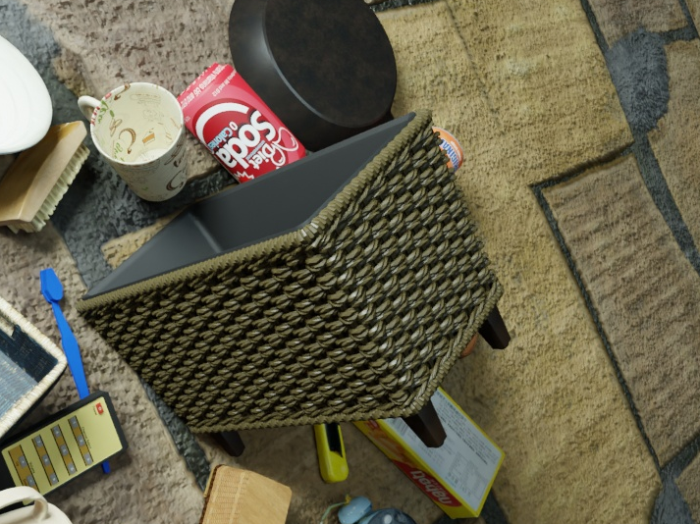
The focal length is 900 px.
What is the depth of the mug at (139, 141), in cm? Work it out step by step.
Edge pixels: (146, 82), (146, 200)
True size: about 10.9 cm
Size in pixels = 200 - 82 = 118 px
Depth = focal length * true size / size in pixels = 900 * 10.9 / 118 = 83.1 cm
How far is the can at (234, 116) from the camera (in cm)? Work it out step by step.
Edge pixels: (194, 80), (275, 170)
True size: about 12.3 cm
Size in pixels = sqrt((275 - 194)^2 + (170 - 80)^2) = 121 px
Depth = focal length * true size / size in pixels = 900 * 12.3 / 121 = 91.5 cm
